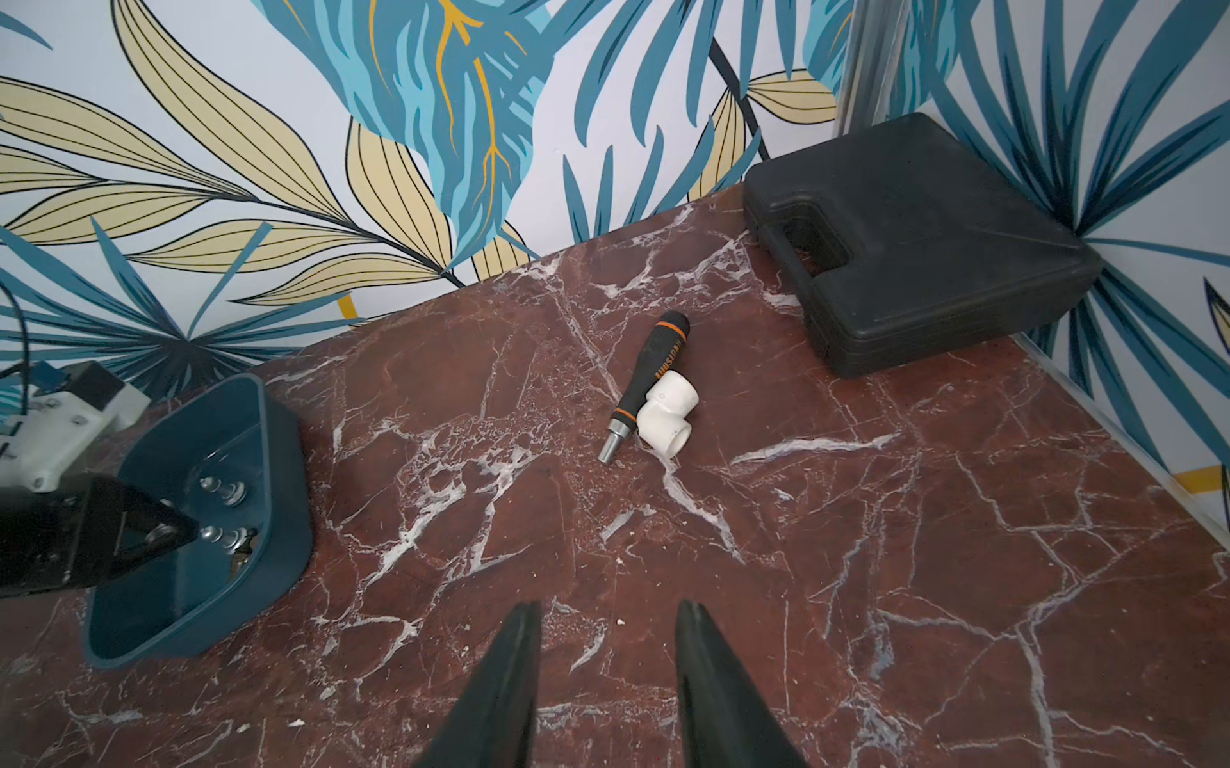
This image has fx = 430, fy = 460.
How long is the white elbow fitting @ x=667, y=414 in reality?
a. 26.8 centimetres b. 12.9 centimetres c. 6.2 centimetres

c. 6.2 centimetres

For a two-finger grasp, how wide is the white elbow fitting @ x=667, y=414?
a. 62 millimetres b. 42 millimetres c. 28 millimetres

b. 42 millimetres

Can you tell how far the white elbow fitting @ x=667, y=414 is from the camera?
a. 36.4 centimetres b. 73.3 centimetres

a. 36.4 centimetres

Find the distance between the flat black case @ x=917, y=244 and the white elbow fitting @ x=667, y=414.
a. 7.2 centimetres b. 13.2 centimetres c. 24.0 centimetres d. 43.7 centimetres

c. 24.0 centimetres

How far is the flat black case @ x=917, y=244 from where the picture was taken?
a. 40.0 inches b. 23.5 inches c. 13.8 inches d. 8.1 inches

c. 13.8 inches

